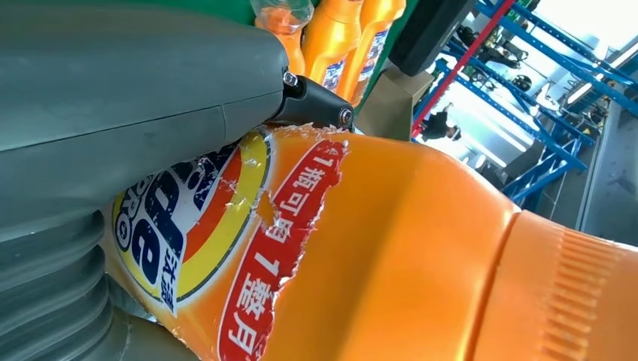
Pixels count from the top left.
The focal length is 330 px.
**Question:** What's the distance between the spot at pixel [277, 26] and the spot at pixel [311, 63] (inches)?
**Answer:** approx 4.8 in

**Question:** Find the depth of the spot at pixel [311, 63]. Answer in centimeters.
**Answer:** Approximately 44.6 cm.

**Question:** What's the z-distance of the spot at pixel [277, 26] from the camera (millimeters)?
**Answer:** About 328 mm.

